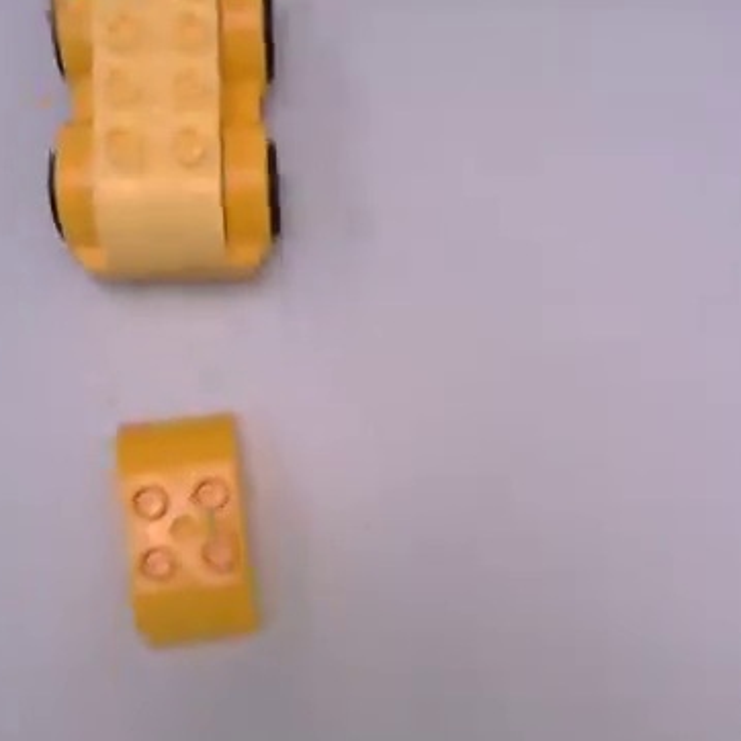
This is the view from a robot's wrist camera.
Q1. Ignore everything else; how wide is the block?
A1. roughly 3.2 centimeters

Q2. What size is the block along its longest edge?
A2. roughly 5.9 centimeters

